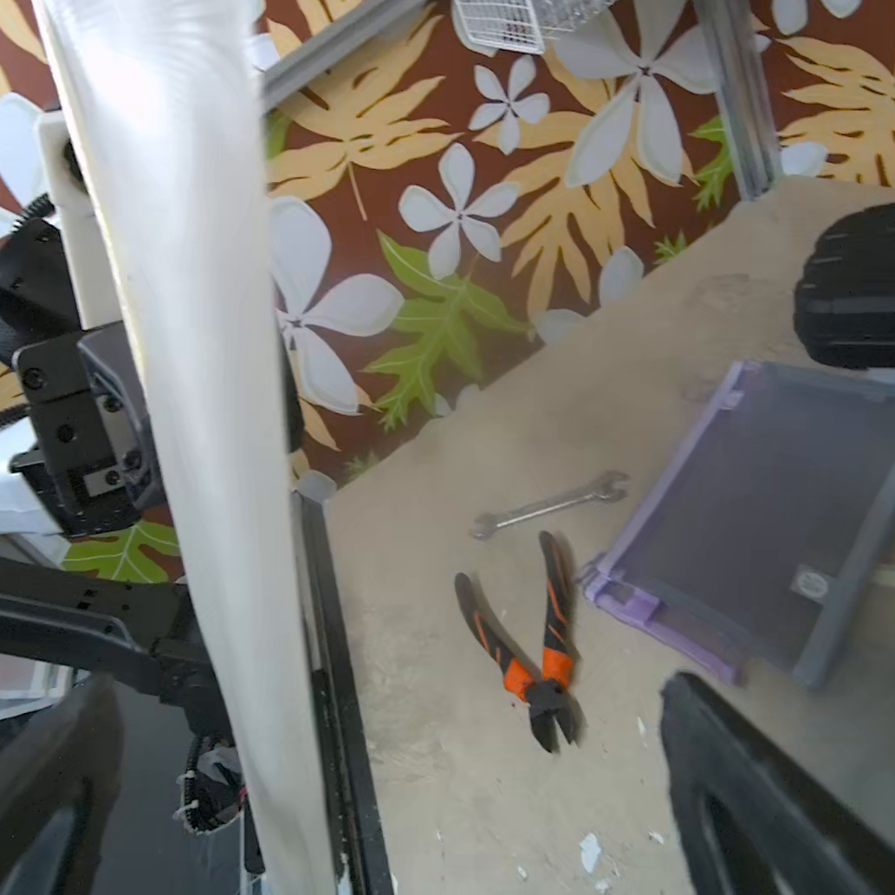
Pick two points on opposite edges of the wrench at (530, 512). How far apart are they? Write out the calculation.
Actual size ≈ 15.1 cm
Edges: (470, 533), (627, 480)
Size in the image = sqrt((627 - 470)^2 + (533 - 480)^2) = 166 px
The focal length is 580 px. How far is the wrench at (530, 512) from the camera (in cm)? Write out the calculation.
Depth = focal length * actual size / size in the image = 580 * 15.1 / 166 = 52.8 cm
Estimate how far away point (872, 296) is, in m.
0.431
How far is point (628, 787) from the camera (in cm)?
35.1
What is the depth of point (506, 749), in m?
0.405
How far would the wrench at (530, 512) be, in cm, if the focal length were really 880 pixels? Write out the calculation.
Depth = focal length * actual size / size in the image = 880 * 15.1 / 166 = 80.0 cm
